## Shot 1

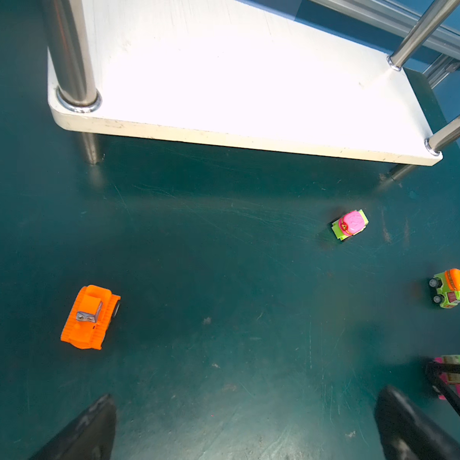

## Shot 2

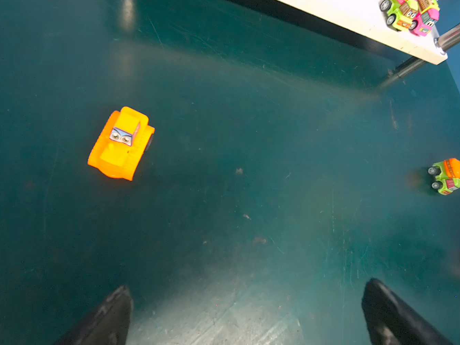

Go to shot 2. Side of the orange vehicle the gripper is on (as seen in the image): right
